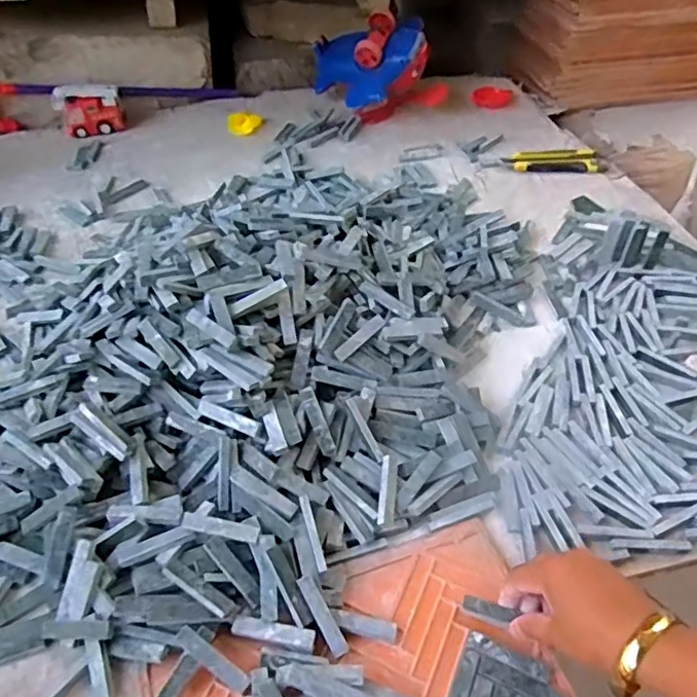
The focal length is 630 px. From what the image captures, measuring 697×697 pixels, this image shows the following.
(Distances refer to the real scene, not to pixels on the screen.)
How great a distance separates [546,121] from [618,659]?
0.828 metres

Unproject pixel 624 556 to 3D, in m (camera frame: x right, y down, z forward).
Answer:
(0.225, 0.169, 0.510)

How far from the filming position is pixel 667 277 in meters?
0.720

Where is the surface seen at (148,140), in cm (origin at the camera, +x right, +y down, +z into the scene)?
(-30.9, -32.1, 96.8)

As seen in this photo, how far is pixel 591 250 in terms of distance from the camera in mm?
767

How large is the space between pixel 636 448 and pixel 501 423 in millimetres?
123

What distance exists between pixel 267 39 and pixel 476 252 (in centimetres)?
65.0

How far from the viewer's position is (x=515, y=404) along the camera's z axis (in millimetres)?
614

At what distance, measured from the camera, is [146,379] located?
1.867 ft

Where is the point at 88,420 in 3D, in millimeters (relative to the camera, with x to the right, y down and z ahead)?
(-223, 62, 538)

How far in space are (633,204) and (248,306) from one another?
1.815 ft

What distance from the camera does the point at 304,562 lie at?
0.497 metres

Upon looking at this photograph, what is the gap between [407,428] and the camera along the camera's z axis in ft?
1.900

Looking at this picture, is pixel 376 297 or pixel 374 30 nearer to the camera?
pixel 376 297

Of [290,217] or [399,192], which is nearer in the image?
[290,217]

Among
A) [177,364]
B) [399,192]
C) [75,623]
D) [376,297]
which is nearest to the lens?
[75,623]

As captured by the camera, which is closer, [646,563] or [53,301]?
[646,563]

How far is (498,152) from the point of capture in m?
0.923

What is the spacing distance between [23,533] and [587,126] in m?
0.969

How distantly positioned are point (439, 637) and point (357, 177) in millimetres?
623

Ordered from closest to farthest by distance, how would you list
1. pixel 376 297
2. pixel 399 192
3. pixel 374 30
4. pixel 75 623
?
pixel 75 623, pixel 376 297, pixel 399 192, pixel 374 30

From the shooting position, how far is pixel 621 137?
0.997 meters

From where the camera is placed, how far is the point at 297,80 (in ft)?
3.566
